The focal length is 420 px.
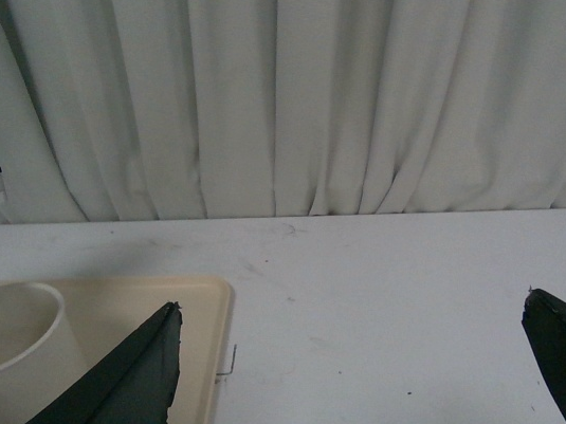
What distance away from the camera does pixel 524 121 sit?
0.517 metres

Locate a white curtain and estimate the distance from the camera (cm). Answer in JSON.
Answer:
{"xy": [300, 78], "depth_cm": 47.8}

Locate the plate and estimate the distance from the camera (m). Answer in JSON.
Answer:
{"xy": [204, 306], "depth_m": 0.467}

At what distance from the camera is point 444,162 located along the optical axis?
558 millimetres

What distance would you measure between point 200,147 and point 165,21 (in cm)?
14.8

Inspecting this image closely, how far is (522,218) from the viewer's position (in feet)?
1.971

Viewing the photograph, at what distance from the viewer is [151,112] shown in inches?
19.72

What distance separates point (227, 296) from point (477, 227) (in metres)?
0.361

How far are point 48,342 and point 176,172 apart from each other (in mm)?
304

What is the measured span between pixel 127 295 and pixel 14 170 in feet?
0.780

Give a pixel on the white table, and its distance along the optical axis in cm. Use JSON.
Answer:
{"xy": [384, 268], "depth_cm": 51.3}

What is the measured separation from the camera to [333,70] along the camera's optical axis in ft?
1.575

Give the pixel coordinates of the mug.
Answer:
(11, 336)

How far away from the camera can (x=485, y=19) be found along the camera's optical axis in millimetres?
448

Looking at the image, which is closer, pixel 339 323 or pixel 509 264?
pixel 339 323

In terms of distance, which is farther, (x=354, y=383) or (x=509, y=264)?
(x=509, y=264)

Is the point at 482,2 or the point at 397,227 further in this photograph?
the point at 397,227

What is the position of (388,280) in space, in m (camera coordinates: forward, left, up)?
(0.493, -0.125, -0.081)

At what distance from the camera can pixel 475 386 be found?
1.197ft

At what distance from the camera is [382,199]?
60.2 cm

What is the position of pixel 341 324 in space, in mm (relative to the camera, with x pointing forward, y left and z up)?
(436, -61, -117)
